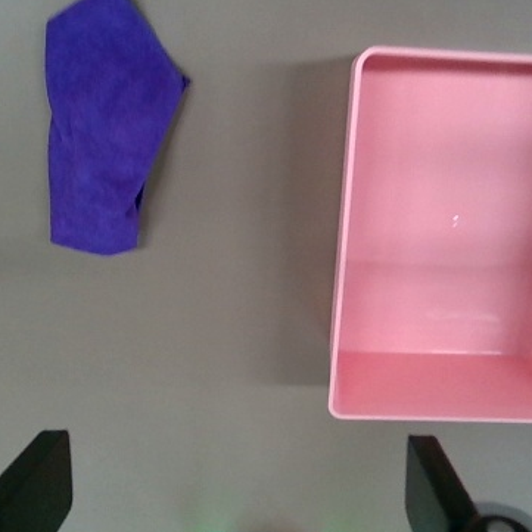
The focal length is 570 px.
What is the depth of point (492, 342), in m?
0.600
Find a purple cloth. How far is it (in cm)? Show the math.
Location: (117, 87)
Edge pixels: (51, 119), (172, 116)
Span in the image = sqrt((172 - 51)^2 + (119 - 116)^2) = 121 px
True span ≈ 10.7 cm
Distance = focal length * true span / span in the image = 570 * 10.7 / 121 = 50.4 cm
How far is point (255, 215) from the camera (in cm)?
55.1
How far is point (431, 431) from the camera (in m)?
0.645
